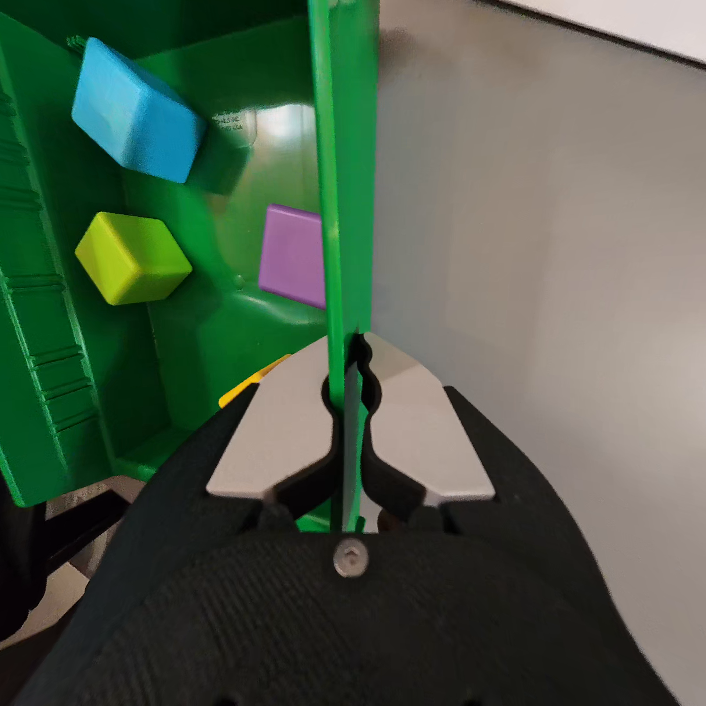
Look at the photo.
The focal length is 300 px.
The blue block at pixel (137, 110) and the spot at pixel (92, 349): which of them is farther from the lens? the spot at pixel (92, 349)
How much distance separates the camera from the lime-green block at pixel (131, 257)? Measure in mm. about 173 millimetres
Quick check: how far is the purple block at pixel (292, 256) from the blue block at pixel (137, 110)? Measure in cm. about 10.5 centimetres
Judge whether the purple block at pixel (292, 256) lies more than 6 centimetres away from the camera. yes
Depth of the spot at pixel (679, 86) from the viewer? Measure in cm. about 12.3 centimetres
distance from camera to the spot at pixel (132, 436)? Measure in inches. about 9.0 inches
